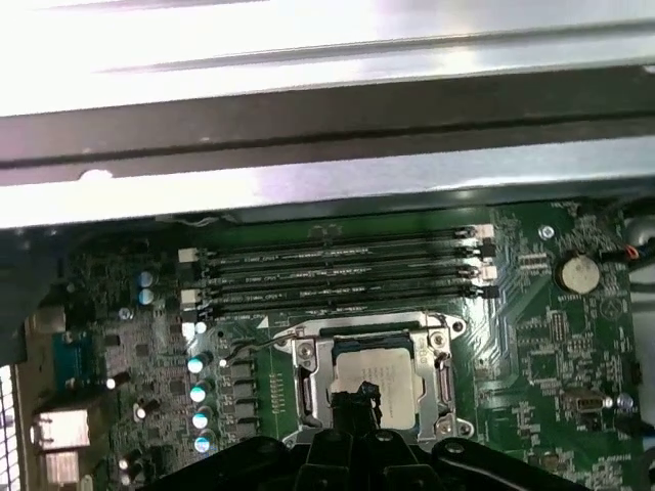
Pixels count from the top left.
**Could you estimate how far the surface at column 404, row 346 is from the camera? A rough figure will do.**
21 cm

**Please determine how far apart the surface at column 636, row 113 and the surface at column 471, row 457 are. A rough figure will do.**
9 cm

**Which is closer to where the photo was taken from, the surface at column 219, row 393 or the surface at column 488, row 136?**
the surface at column 488, row 136

**Which of the surface at column 636, row 113 and the surface at column 471, row 457 is at the greater distance from the camera?**
the surface at column 471, row 457

**Depth reading at the surface at column 287, row 194? A rough figure will do.**
7 cm

**Give the depth of the surface at column 479, row 98 relative to the camera. A rough figure will do.**
7 cm

